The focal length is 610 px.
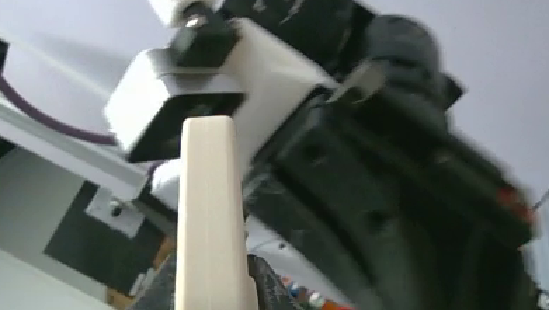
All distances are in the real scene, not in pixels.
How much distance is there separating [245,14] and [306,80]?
0.059 m

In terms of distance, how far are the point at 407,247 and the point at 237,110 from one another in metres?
0.082

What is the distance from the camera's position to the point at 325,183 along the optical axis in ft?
0.723

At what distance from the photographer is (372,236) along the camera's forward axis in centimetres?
21.6

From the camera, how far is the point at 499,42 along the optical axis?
759mm

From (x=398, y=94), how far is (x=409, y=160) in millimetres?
26

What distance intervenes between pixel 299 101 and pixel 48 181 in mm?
3949

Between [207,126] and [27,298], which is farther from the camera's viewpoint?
[27,298]

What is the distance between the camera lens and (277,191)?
0.758 feet

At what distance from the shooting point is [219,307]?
0.101 meters

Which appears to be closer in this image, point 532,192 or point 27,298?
point 532,192

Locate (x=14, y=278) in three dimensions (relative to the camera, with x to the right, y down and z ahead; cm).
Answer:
(-138.4, 65.6, 310.6)

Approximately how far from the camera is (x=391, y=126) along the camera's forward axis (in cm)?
23.6

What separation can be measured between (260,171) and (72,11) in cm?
85.6

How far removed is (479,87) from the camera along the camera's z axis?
2.614 feet

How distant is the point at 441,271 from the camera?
0.220 metres

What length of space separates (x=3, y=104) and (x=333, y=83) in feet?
2.621

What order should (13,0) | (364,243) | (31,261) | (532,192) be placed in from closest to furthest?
(364,243)
(532,192)
(13,0)
(31,261)

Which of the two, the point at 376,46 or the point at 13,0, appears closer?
the point at 376,46

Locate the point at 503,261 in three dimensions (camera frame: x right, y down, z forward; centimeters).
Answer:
(8.6, 4.1, 23.5)

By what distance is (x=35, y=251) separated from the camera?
11.260 ft

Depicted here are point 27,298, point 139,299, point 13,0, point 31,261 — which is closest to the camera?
point 139,299

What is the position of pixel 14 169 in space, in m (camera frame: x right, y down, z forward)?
(-1.717, 0.092, 3.897)
